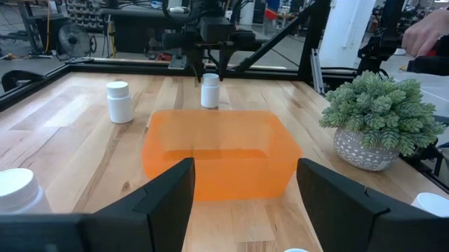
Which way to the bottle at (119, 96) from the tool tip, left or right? left
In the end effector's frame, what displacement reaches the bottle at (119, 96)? left by 20.5 cm / down by 3.1 cm / forward by 30.8 cm
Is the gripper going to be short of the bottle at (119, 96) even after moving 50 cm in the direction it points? no
